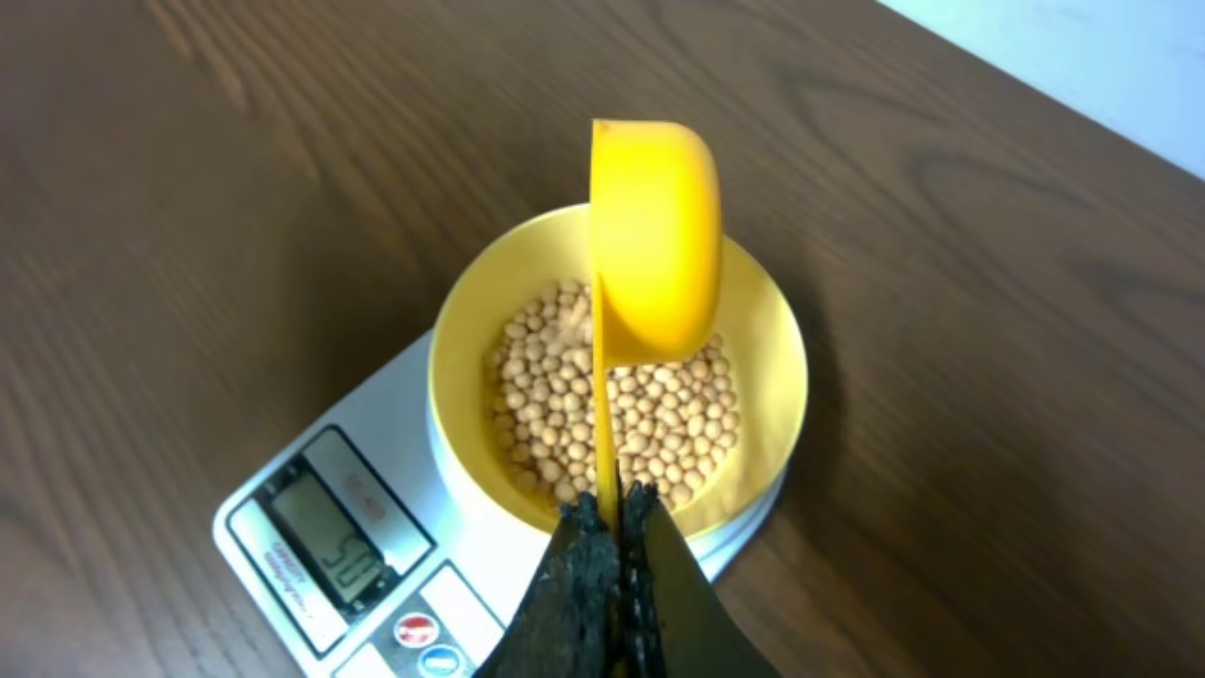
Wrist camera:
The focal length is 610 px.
Question: Estimate the display at (345, 556)'s real width, not how big it looks in the image. (Unit: m)
Answer: To grasp the display at (345, 556), the gripper must open about 0.018m.

Question: Estimate the distance that separates the pale yellow bowl at (537, 255) and the display at (345, 556). (Unit: m)
Answer: Between the pale yellow bowl at (537, 255) and the display at (345, 556), the distance is 0.133m.

